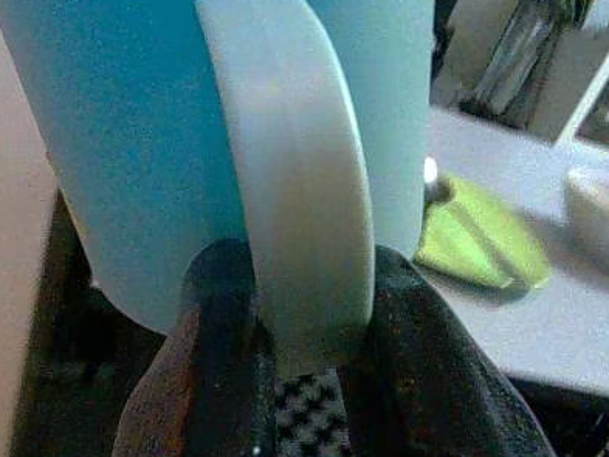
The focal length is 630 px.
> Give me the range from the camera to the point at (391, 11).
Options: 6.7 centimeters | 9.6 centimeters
9.6 centimeters
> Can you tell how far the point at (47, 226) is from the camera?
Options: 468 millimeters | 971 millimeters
468 millimeters
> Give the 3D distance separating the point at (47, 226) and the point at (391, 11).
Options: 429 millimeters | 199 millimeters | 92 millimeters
429 millimeters
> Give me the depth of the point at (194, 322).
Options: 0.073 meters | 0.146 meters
0.073 meters
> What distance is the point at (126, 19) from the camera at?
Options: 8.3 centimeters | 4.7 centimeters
8.3 centimeters
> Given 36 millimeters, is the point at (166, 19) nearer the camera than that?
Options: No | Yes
No
